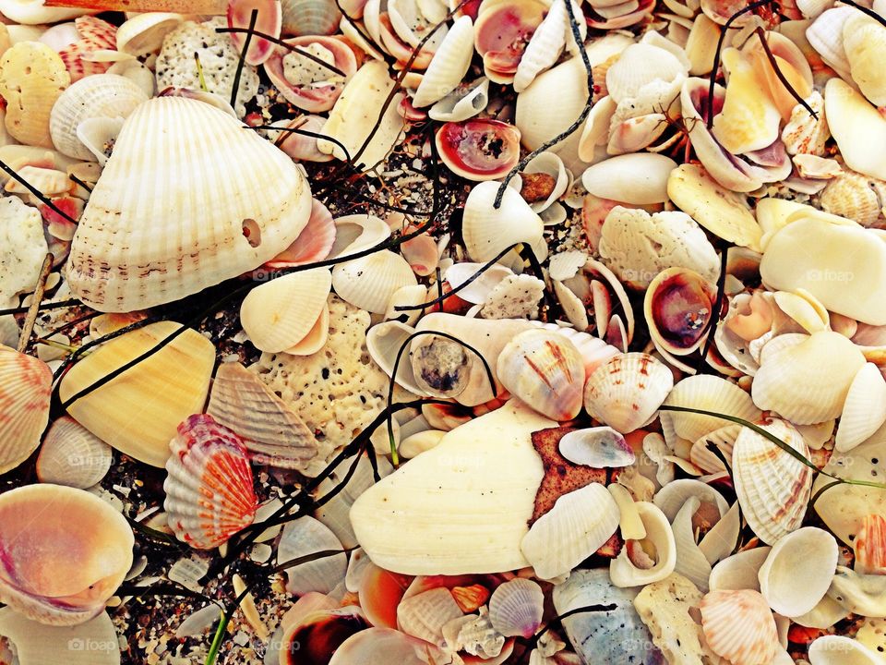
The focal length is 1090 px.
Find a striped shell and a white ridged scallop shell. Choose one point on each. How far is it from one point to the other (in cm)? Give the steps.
Striped shell: at (208, 484), depth ≈ 21.7 cm
White ridged scallop shell: at (184, 208), depth ≈ 22.1 cm
Offset in the image plane ≈ 5.6 cm
Depth offset = 22.1 − 21.7 = 0.4 cm
Distance = √(offset in the image plane² + depth offset²) = √(5.6² + 0.4²) = 5.6 cm
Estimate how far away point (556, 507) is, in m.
0.21
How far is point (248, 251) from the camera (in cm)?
22.7
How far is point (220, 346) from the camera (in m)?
0.23
